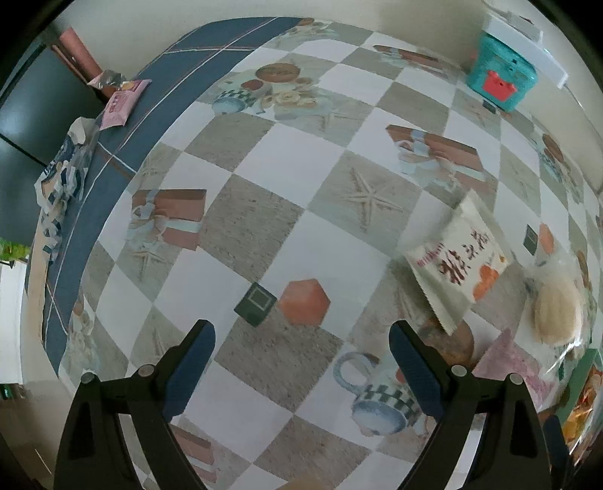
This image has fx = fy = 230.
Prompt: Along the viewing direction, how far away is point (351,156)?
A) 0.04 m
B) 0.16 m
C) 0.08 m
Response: B) 0.16 m

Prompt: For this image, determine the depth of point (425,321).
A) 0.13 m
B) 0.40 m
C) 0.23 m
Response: A) 0.13 m

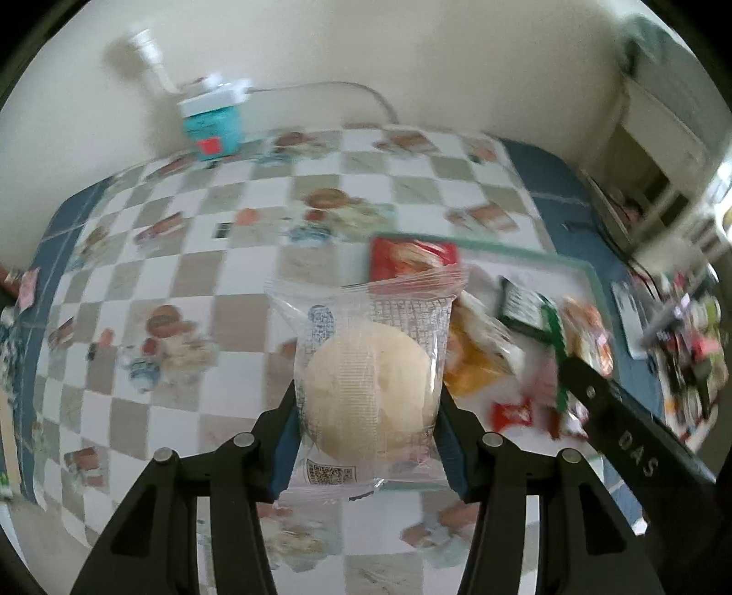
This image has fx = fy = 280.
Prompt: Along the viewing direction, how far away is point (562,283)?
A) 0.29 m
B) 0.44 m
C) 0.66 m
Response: A) 0.29 m

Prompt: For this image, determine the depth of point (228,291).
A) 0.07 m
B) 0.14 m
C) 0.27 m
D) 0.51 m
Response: C) 0.27 m

